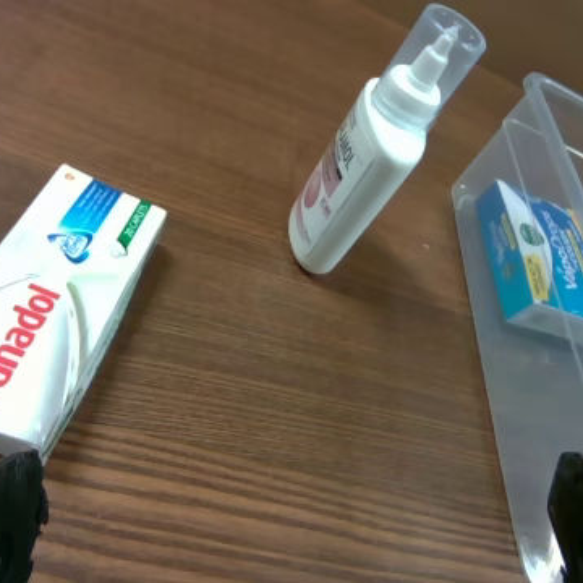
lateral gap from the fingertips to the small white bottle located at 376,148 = 34 millimetres to the right
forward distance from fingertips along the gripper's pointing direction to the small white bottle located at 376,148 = 166 millimetres
